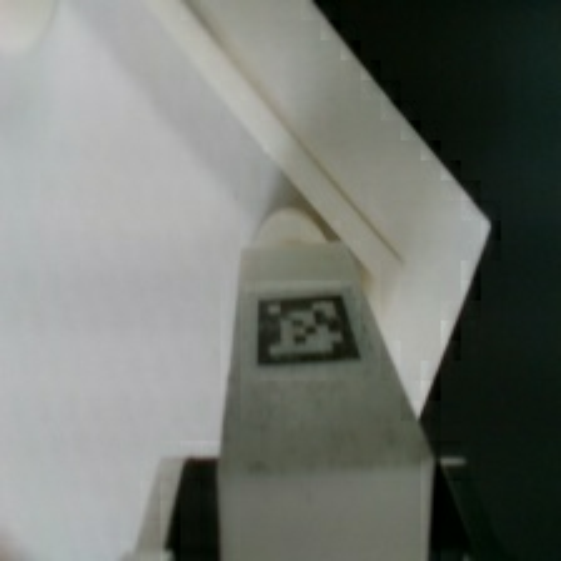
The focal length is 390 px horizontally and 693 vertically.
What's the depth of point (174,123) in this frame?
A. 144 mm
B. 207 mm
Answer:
A
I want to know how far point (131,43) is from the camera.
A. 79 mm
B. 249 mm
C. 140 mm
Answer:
C
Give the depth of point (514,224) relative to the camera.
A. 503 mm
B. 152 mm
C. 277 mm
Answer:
B
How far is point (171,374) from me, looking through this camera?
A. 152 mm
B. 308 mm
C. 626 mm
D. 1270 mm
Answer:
A
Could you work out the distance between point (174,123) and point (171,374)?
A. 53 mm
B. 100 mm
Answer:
A
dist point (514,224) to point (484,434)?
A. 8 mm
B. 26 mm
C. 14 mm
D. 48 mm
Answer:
D
